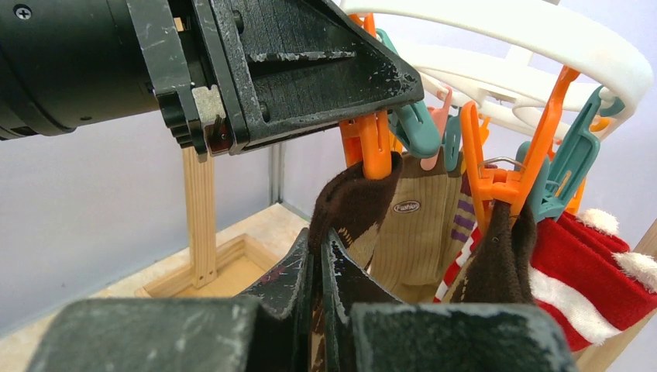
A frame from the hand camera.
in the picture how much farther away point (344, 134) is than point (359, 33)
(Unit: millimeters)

25 millimetres

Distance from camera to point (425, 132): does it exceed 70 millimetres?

yes

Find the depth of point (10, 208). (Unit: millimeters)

516 millimetres

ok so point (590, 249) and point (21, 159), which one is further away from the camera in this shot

point (21, 159)

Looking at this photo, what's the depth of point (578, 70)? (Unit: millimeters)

96 millimetres

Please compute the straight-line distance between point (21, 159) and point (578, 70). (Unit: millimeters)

673 millimetres

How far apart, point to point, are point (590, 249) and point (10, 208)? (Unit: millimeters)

715 millimetres

